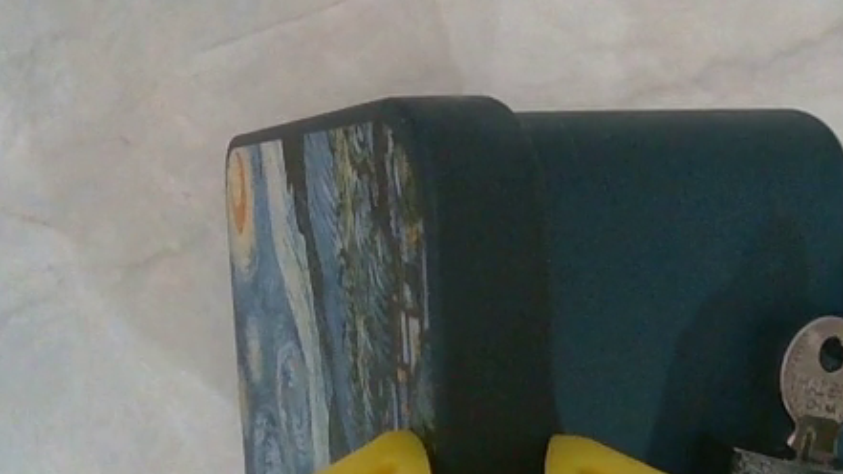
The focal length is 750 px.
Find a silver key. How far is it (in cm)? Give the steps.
Location: (826, 387)
Opposite edges: (825, 318), (825, 463)
Size in pixels = 463 − 318 = 145 px
True size ≈ 1.9 cm
Depth = focal length × true size ÷ size in pixels = 750 × 1.9 ÷ 145 = 9.8 cm
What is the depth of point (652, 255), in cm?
9.9
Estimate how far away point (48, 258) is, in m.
0.25
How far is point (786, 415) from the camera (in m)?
0.10
